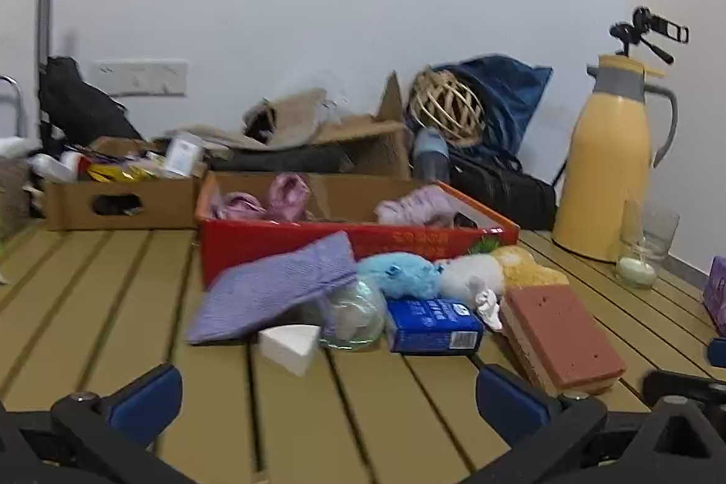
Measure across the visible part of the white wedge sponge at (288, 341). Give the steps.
Real size: about 3.4 cm
Endpoints: (288, 324), (288, 371)
Size in pixels = 371 - 324 = 47 px
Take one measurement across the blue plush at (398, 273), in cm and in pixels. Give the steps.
Real size: about 3.8 cm
Endpoints: (398, 253), (398, 298)
Size in pixels = 298 - 253 = 45 px
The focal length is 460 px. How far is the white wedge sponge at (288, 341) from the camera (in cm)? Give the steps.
Depth = focal length * real size / size in pixels = 460 * 3.4 / 47 = 33.3 cm
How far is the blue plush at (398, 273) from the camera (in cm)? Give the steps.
Depth = focal length * real size / size in pixels = 460 * 3.8 / 45 = 38.8 cm
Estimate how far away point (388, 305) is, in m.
0.38
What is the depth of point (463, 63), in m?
1.08
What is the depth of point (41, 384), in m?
0.26
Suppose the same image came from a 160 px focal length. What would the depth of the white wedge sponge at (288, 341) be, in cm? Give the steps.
Depth = focal length * real size / size in pixels = 160 * 3.4 / 47 = 11.6 cm
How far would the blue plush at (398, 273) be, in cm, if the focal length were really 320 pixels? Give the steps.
Depth = focal length * real size / size in pixels = 320 * 3.8 / 45 = 27.0 cm
